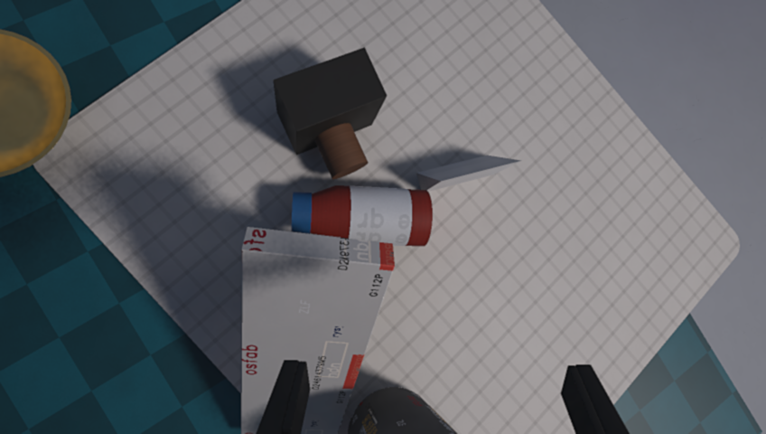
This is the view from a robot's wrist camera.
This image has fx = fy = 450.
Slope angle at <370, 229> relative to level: 33 degrees
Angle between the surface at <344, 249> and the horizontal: 40 degrees
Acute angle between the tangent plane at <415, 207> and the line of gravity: 77 degrees
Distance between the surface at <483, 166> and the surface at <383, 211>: 8.4 centimeters
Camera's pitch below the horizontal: 77 degrees
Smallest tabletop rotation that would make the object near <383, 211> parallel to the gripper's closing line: 1 degree
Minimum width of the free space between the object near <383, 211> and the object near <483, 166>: 0.4 centimeters
